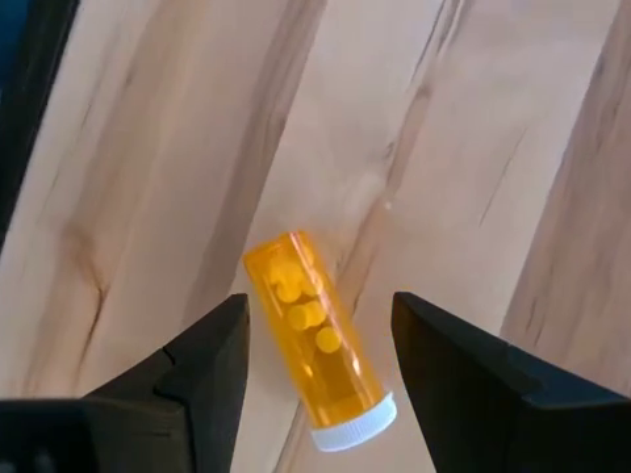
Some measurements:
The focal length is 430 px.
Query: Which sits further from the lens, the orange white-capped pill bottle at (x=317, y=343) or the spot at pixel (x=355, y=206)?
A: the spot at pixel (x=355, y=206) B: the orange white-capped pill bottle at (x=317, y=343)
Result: A
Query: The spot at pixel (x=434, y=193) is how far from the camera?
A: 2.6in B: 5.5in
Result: B
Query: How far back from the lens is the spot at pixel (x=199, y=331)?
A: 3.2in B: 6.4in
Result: A
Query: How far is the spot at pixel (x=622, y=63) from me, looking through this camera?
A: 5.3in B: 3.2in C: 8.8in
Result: A
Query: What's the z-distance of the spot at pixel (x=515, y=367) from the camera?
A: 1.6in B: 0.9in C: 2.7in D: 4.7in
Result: C
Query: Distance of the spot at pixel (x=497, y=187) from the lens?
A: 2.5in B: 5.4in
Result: B
